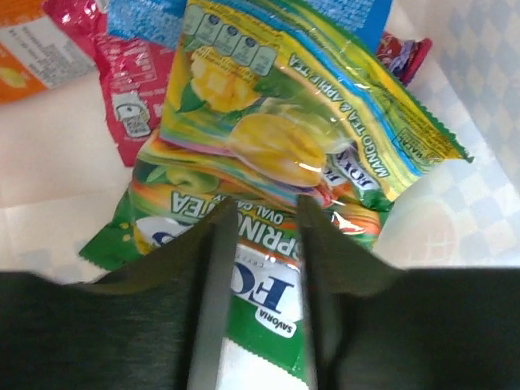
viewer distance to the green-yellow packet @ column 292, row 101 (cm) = 17.2
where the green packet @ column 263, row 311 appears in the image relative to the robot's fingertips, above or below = below
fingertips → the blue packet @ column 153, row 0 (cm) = 10.3
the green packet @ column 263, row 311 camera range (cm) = 20.5
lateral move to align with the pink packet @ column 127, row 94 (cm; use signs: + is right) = -7.4
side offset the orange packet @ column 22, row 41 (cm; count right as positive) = -12.0
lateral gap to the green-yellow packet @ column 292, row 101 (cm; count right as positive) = 1.1
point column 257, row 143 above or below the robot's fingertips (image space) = above
